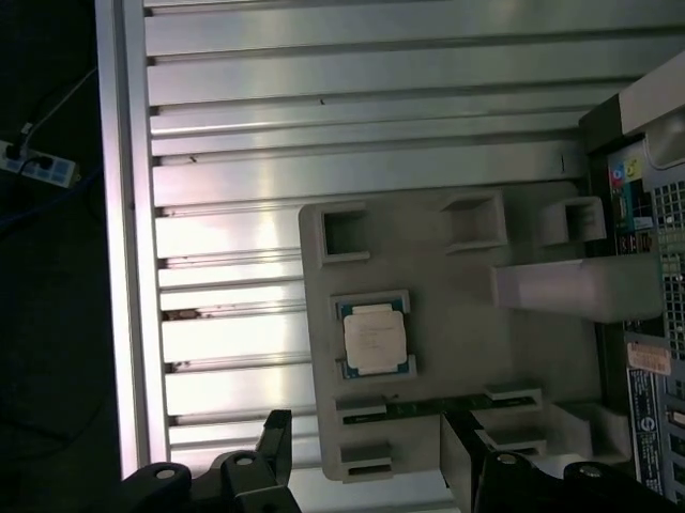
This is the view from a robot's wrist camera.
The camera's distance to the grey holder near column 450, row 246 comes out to 0.309m.
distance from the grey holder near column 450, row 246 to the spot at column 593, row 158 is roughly 0.129m
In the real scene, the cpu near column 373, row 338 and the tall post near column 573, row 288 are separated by 0.138m, point to point.
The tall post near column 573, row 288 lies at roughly 0.207m from the camera.
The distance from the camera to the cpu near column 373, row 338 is 0.301m.
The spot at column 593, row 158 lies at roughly 0.316m from the camera.
